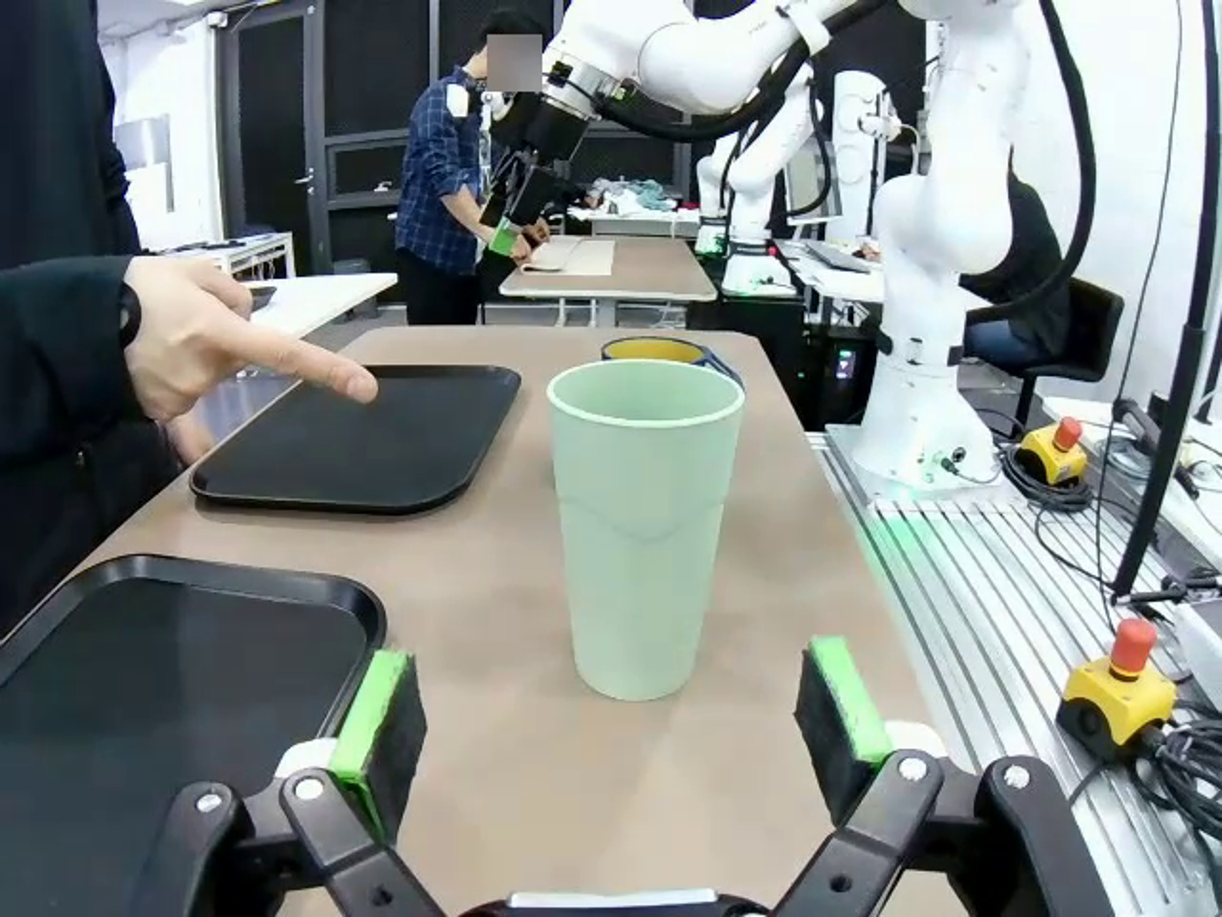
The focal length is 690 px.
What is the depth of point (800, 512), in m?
0.528
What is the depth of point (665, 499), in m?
0.290
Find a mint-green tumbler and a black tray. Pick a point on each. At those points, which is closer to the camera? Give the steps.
Mint-green tumbler: at (642, 428), depth ≈ 27.3 cm
Black tray: at (405, 453), depth ≈ 61.1 cm
Compare the depths: 27.3 < 61.1
Closer to the camera: mint-green tumbler
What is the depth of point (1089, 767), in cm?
43.0
